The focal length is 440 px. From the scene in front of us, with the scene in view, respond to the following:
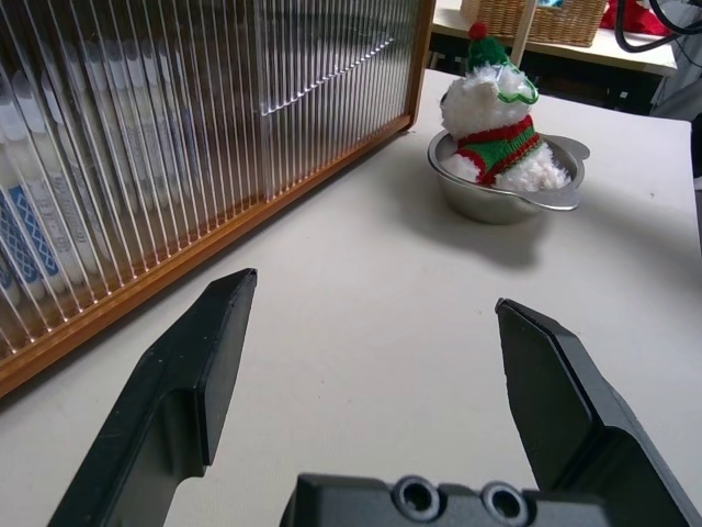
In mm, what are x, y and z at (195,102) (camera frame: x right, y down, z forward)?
(-84, -89, 235)

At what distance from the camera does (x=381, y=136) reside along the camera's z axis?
0.43 meters

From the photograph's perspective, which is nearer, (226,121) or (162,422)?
(162,422)

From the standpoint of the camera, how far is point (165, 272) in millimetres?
260

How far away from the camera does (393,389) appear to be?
241mm

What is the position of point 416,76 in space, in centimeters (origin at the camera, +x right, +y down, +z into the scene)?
(6.6, -19.2, 43.5)

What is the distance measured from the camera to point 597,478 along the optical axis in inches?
2.85

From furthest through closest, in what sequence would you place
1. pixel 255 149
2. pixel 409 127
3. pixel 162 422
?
pixel 409 127
pixel 255 149
pixel 162 422

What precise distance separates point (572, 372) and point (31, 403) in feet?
0.84

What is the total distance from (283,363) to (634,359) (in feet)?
0.70

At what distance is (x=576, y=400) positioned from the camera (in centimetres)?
7.4

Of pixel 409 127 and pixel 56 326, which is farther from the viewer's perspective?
pixel 409 127

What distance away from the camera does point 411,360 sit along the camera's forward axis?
256 mm

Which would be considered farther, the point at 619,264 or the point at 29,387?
the point at 619,264

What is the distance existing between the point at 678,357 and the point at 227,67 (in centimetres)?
32.1

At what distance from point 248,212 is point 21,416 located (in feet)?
0.57

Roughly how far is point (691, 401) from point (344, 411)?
196 millimetres

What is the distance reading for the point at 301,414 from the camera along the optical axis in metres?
0.23

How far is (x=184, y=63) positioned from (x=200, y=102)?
2.2 centimetres

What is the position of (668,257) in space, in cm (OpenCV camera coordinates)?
(25.2, -0.7, 33.9)

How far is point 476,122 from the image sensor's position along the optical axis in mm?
337

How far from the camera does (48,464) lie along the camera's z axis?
200mm

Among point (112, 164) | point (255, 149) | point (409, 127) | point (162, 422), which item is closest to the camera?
point (162, 422)
